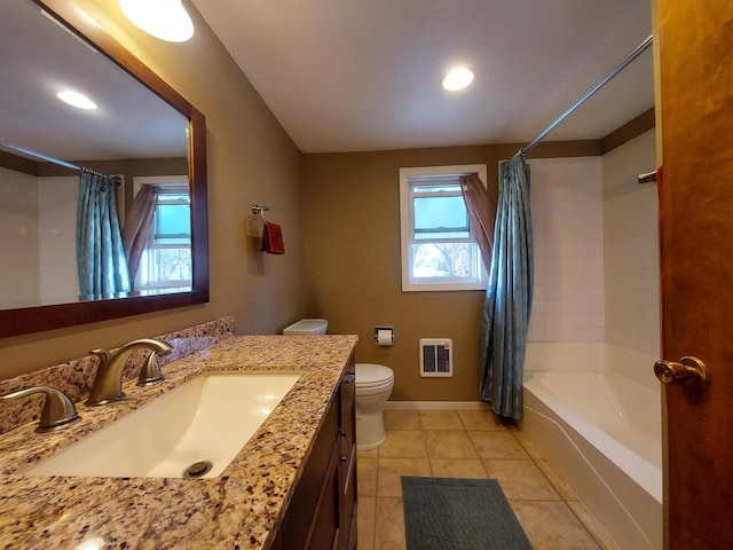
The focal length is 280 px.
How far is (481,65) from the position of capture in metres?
1.42

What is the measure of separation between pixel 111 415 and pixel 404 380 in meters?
2.04

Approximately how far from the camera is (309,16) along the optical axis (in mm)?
1132

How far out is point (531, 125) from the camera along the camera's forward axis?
2.01 meters

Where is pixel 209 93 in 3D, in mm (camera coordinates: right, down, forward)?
(-644, -742, 1137)

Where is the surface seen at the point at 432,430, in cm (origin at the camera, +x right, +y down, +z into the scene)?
(47, 112, 200)

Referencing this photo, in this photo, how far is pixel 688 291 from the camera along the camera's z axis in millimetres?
621

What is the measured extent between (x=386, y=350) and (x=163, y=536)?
6.94 ft

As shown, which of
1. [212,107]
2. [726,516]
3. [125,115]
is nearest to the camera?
[726,516]

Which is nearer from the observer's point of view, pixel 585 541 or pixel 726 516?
pixel 726 516

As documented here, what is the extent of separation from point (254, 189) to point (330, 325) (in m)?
1.28

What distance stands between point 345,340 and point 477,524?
106 centimetres

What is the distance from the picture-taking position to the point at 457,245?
241cm

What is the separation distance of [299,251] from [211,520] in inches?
81.4

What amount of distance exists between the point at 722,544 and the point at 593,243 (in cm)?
212

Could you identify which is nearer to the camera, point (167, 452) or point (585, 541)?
point (167, 452)

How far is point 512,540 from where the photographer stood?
3.91ft

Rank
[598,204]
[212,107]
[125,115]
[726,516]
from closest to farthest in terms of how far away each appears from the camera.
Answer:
[726,516] < [125,115] < [212,107] < [598,204]

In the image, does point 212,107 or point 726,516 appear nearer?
point 726,516

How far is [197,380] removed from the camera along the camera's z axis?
806 millimetres

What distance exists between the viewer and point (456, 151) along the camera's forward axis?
7.49 ft

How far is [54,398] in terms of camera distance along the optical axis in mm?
530

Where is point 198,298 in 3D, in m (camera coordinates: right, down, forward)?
(-0.62, 0.09, 1.03)
